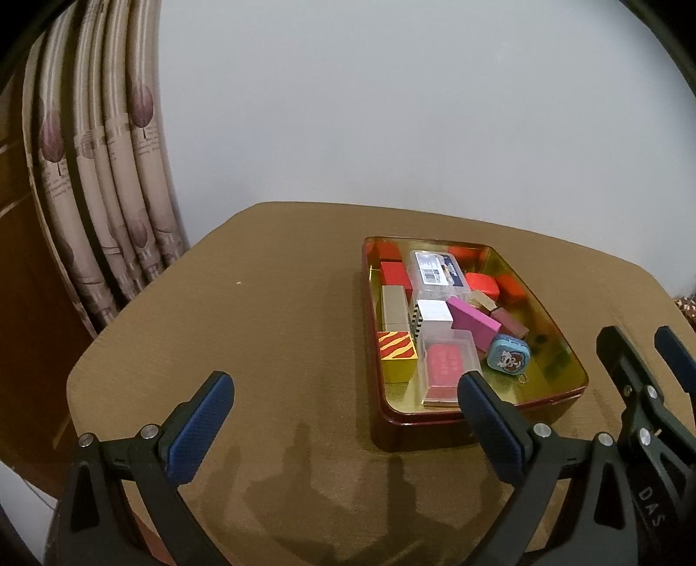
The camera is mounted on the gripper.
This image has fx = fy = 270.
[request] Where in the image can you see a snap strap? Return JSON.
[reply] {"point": null}
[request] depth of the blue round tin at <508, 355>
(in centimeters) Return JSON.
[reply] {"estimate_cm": 19.4}
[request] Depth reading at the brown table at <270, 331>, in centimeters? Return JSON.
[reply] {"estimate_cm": 25.2}
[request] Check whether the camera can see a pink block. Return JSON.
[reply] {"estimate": true}
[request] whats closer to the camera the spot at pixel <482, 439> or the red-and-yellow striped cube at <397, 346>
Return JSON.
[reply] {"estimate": "spot at pixel <482, 439>"}
